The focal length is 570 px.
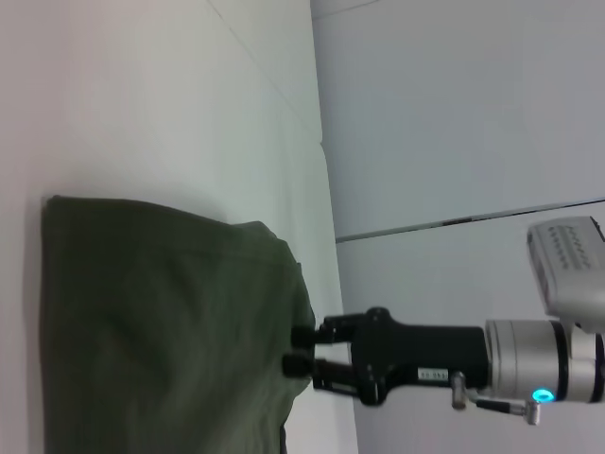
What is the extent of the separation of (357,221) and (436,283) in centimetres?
14.8

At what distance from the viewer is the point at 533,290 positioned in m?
0.790

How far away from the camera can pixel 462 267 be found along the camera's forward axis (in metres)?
0.823

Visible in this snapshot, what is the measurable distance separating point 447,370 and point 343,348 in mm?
390

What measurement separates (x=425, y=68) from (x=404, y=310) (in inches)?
14.57

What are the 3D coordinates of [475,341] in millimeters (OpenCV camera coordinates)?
(131, 81, 424)

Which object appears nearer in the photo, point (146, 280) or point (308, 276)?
point (146, 280)

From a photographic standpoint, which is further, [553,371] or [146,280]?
[553,371]

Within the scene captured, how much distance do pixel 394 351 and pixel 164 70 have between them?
0.261m

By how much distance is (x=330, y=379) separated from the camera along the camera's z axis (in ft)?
1.405

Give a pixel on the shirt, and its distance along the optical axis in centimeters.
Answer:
(161, 323), 27.0 centimeters

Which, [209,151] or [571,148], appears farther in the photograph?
[571,148]

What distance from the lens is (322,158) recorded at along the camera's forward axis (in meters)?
0.869

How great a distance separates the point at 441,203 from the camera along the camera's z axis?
2.768 feet

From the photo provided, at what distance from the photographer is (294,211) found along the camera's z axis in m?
0.673

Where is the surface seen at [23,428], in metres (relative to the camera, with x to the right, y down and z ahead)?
(-0.110, 0.080, 0.234)

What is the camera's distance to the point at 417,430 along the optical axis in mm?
810

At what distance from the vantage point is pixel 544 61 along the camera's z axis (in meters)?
0.832
